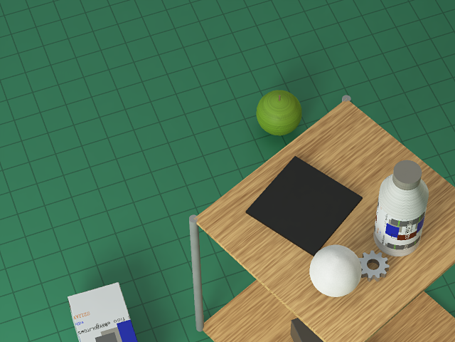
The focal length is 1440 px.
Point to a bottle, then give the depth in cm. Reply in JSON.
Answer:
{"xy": [401, 210], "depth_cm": 153.2}

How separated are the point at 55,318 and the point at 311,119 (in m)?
0.466

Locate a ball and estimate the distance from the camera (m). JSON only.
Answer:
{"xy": [335, 271], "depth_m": 1.538}

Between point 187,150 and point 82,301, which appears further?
point 187,150

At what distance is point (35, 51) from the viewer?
83.43 inches

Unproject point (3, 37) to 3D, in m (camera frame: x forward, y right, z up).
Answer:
(2.135, -0.332, 0.198)

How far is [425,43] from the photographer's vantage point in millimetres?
2119

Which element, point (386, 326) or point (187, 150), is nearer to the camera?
point (386, 326)

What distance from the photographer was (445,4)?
2160 mm

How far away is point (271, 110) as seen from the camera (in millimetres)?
1986

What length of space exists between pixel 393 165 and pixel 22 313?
53.9 cm

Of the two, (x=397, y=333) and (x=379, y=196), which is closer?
(x=379, y=196)

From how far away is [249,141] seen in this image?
2.024m

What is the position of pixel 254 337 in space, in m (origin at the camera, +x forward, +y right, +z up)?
(1.847, 0.034, -0.214)

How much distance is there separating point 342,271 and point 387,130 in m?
0.531

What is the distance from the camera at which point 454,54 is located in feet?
6.911

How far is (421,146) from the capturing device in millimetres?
2016

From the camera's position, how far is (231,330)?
185.2cm

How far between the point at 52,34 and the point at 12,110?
5.77 inches
